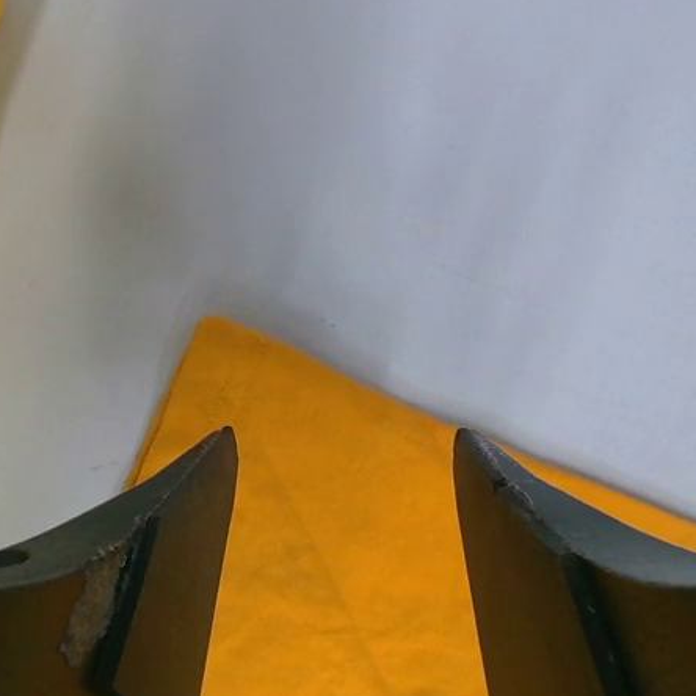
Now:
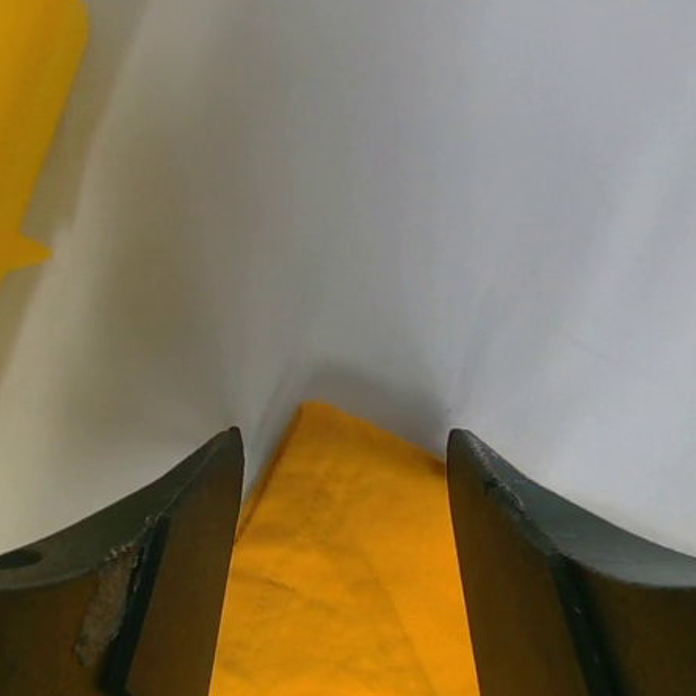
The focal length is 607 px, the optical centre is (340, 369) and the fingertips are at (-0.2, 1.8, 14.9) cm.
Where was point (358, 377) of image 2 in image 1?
[250, 293]
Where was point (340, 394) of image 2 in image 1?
[235, 309]
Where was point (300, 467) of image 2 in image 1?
[201, 375]
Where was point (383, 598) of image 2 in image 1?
[286, 502]
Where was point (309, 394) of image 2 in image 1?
[207, 309]
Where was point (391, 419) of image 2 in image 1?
[277, 327]
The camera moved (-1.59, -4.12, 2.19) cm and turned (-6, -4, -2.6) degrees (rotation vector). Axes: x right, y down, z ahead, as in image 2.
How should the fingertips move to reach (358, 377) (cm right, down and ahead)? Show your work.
Same point in image 1: (250, 293)
Lens distortion: small
Corrected for the turn = (250, 293) rotated by (6, 4, 2.6) degrees = (297, 225)
Parallax in y = 225 − 377 = -152 px
Pixels from centre = 225 − 369 = -144 px
Depth = (focal length × move down − pixels from centre × move ahead) ÷ parallax = (607 × (-4.12) − (-144) × 2.19) ÷ (-152) = (-2500.84 − (-315.36)) ÷ (-152) = -2185.48 ÷ (-152) = 14.4 cm
Right of the camera = (x − centre x) × depth ÷ focal length = (358 − 340) × 14.4 ÷ 607 = 0.4 cm
Down from the camera = (y − centre y) × depth ÷ focal length = (377 − 369) × 14.4 ÷ 607 = 0.2 cm
From the fingertips = (right, down, depth) − fingertips = (0.4, 0.2, 14.4) − (-0.2, 1.8, 14.9) = (0.6, -1.6, -0.5) cm
Would the fingertips close on that exact spot? maybe
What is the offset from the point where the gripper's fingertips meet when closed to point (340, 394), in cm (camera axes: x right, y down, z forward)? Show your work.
Same point in image 1: (235, 309)
Lens distortion: small
Corrected for the turn = (235, 309) rotated by (6, 4, 2.6) degrees = (281, 241)
Parallax in y = 241 − 394 = -153 px
Pixels from centre = 241 − 369 = -128 px
Depth = (focal length × move down − pixels from centre × move ahead) ÷ parallax = (607 × (-4.12) − (-128) × 2.19) ÷ (-153) = (-2500.84 − (-280.32)) ÷ (-153) = -2220.52 ÷ (-153) = 14.5 cm
Right of the camera = (x − centre x) × depth ÷ focal length = (340 − 340) × 14.5 ÷ 607 = 0.0 cm
Down from the camera = (y − centre y) × depth ÷ focal length = (394 − 369) × 14.5 ÷ 607 = 0.6 cm
From the fingertips = (right, down, depth) − fingertips = (0.0, 0.6, 14.5) − (-0.2, 1.8, 14.9) = (0.2, -1.2, -0.4) cm
Would the fingertips close on that exact spot? maybe
